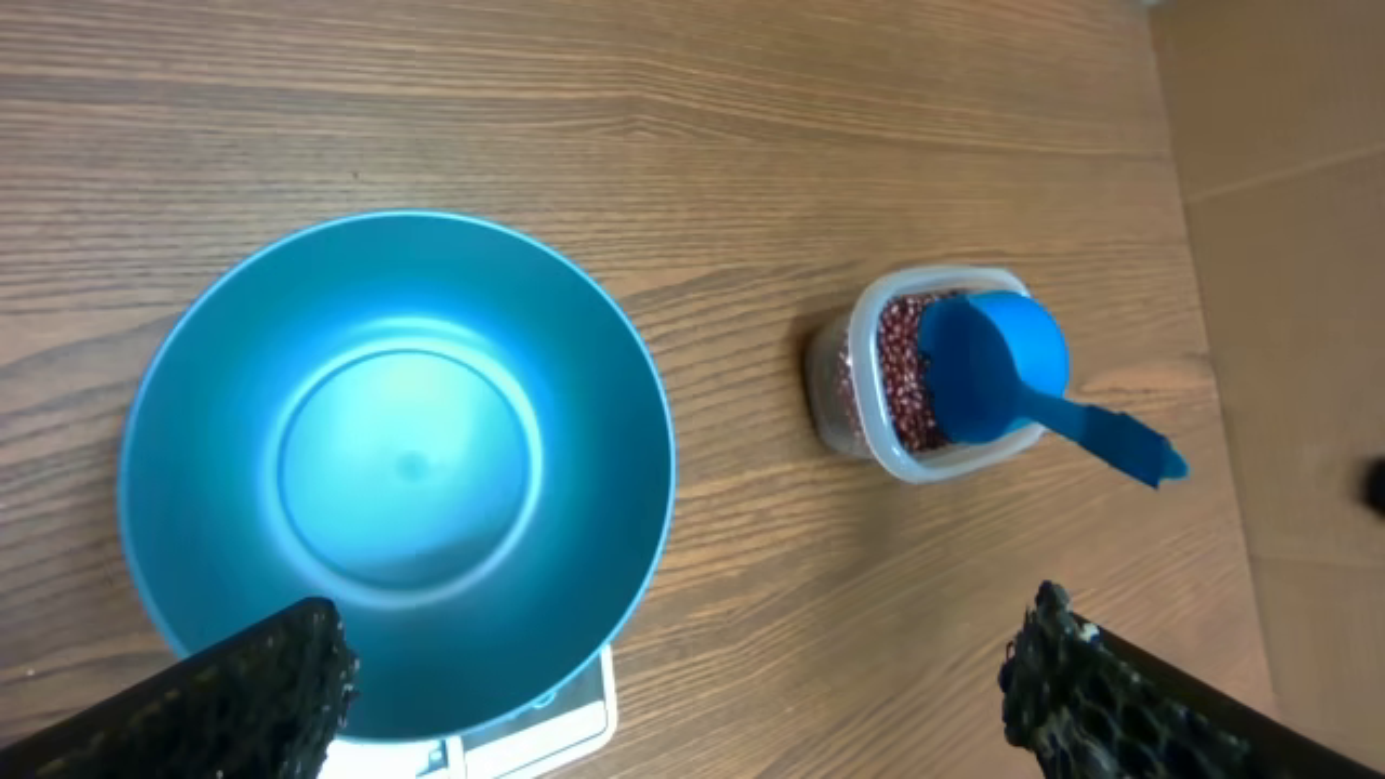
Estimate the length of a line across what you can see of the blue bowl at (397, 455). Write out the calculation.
Real size ≈ 16.5 cm
Opposite edges: (161, 351), (643, 588)
Size in the image = √((643 - 161)² + (588 - 351)²) = 537 px
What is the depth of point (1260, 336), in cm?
70.4
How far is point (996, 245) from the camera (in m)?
0.558
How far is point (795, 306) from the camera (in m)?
0.441
